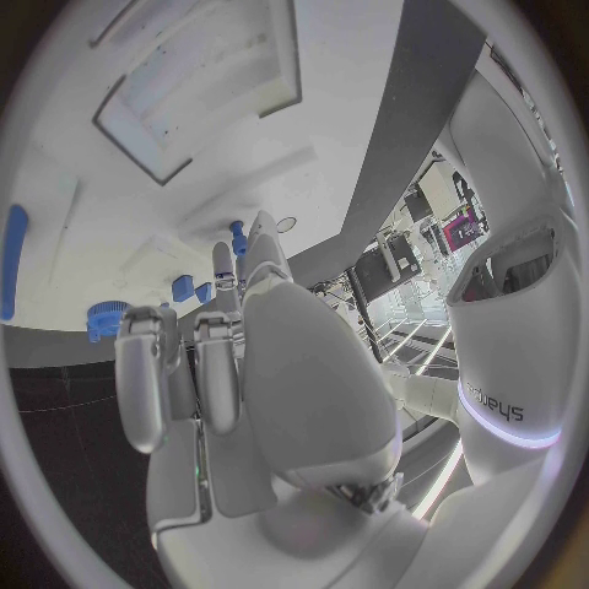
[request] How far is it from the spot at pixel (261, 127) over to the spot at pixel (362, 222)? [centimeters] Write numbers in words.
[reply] twenty-four centimetres
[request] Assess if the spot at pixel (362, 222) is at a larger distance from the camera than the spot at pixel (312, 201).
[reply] yes
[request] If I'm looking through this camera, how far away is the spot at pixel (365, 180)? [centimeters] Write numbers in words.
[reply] fifteen centimetres
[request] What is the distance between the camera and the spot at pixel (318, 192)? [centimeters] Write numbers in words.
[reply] fourteen centimetres
